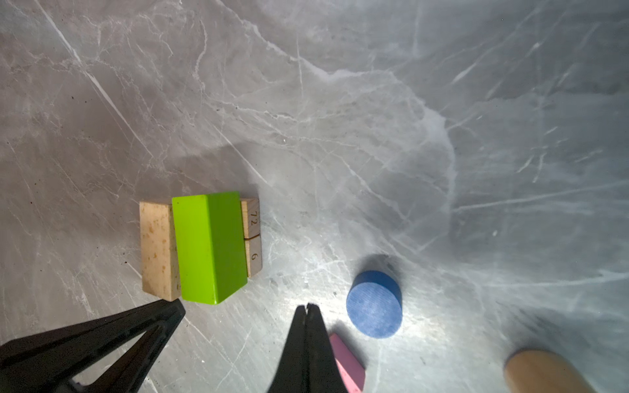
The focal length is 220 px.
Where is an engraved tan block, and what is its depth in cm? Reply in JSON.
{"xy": [160, 265], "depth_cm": 14.4}
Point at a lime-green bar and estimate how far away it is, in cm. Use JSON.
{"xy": [208, 216], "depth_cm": 12.6}
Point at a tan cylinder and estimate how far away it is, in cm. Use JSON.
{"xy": [538, 371], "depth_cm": 9.8}
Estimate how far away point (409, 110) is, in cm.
12.1
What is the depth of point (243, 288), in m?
0.17
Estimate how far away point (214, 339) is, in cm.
19.1
